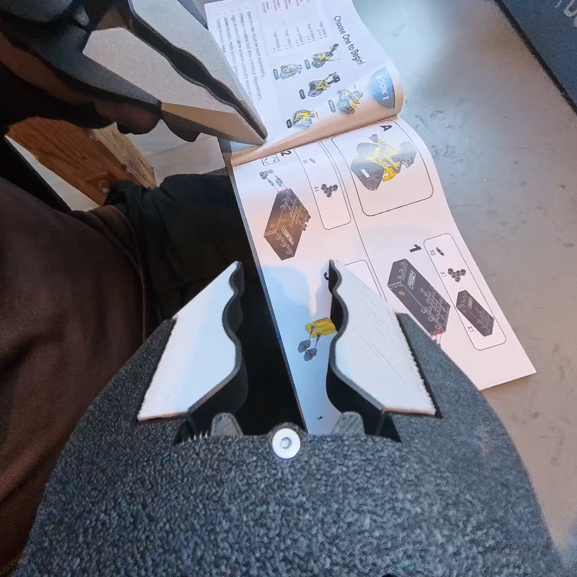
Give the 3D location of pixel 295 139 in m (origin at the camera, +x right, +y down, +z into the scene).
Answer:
(0.005, -0.107, 0.174)

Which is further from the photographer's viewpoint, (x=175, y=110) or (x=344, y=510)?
(x=175, y=110)

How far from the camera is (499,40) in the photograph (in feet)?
0.643

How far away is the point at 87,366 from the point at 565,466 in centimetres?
30.0

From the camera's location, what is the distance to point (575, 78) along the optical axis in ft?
0.560

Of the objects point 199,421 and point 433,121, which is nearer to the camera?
point 199,421

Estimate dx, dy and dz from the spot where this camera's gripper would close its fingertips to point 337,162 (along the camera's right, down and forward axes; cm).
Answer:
(3.5, -7.4, 1.7)

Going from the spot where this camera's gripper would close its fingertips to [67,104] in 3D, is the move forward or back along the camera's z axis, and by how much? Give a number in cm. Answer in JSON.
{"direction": "forward", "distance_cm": 5.0}

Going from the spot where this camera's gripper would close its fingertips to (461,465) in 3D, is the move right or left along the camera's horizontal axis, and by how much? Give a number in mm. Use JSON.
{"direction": "right", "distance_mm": 38}

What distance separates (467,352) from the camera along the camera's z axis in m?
0.138

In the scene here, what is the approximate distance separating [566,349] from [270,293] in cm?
17.1

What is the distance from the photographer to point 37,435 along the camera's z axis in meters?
0.155

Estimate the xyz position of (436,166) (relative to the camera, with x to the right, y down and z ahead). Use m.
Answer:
(0.104, -0.086, 0.171)

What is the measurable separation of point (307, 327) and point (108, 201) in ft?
1.137

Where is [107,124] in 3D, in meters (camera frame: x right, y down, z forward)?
(-0.174, -0.158, 0.233)

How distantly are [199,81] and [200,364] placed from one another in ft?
0.594

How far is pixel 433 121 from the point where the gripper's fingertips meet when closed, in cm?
15.7

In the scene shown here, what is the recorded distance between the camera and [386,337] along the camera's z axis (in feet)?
0.275

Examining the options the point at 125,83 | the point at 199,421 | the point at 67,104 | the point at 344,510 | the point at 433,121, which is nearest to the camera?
the point at 344,510

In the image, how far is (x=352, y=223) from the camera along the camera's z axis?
6.28 inches

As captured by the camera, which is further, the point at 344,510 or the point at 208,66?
the point at 208,66

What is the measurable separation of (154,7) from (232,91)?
0.180 feet

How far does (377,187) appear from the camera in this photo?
0.540ft

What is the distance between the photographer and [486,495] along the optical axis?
0.156ft

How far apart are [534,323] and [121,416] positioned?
0.201m

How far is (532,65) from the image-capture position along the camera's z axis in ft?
0.615

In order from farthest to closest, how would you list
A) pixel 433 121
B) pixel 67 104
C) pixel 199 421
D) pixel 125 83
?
pixel 67 104 > pixel 433 121 > pixel 125 83 > pixel 199 421
